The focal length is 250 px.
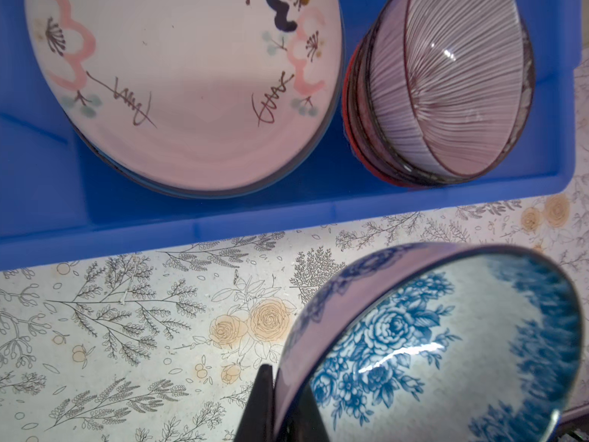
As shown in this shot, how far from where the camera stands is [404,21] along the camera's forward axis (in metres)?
0.121

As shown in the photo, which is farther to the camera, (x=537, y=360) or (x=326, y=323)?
(x=537, y=360)

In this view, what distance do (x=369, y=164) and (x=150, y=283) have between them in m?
0.199

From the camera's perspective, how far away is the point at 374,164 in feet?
0.605

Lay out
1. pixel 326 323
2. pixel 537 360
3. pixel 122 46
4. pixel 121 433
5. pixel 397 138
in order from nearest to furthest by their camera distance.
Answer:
pixel 326 323 < pixel 537 360 < pixel 397 138 < pixel 122 46 < pixel 121 433

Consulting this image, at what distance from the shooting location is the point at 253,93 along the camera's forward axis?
0.634ft

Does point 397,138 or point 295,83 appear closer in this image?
point 397,138

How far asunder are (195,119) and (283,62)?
0.077 metres

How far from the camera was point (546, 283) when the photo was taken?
0.087m

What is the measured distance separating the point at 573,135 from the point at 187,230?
0.257 metres

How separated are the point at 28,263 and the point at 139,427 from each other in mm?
184

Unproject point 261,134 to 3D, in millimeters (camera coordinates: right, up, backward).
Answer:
(-26, 60, -193)

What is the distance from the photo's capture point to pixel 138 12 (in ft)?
0.573

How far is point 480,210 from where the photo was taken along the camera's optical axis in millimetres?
295

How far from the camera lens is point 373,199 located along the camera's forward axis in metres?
0.148

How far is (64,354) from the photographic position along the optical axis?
0.196m

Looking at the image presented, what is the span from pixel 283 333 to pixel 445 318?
0.506ft

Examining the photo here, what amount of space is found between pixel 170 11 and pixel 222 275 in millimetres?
190

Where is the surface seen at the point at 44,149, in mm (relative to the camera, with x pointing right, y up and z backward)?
(-160, 43, -156)

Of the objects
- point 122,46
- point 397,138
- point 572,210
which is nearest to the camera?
point 397,138

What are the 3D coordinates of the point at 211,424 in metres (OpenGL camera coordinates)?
(-0.078, -0.177, -0.226)

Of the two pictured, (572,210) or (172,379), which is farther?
(572,210)

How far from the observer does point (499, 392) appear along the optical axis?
0.114 meters
